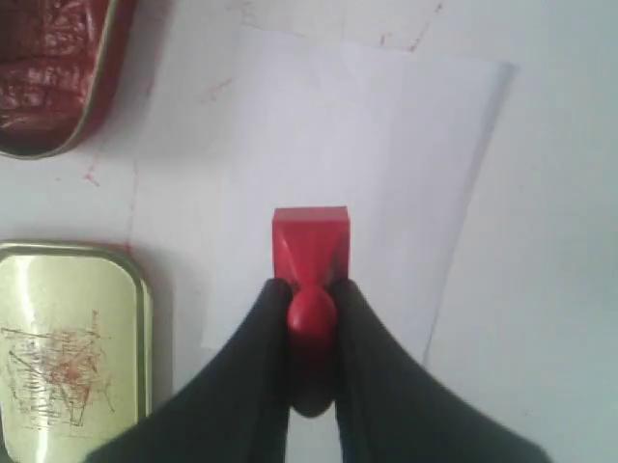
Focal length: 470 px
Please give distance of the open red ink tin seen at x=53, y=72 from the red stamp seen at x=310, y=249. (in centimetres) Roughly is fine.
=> 14 centimetres or so.
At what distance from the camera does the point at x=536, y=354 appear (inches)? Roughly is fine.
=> It's roughly 9 inches from the lens.
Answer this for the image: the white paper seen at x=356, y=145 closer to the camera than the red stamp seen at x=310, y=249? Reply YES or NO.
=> NO.
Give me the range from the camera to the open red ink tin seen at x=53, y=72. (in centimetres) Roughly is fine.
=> Roughly 18 centimetres from the viewpoint.
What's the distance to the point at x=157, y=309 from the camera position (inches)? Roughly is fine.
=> Estimated at 8 inches.
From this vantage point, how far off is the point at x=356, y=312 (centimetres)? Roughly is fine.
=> The point at x=356, y=312 sits about 10 centimetres away.
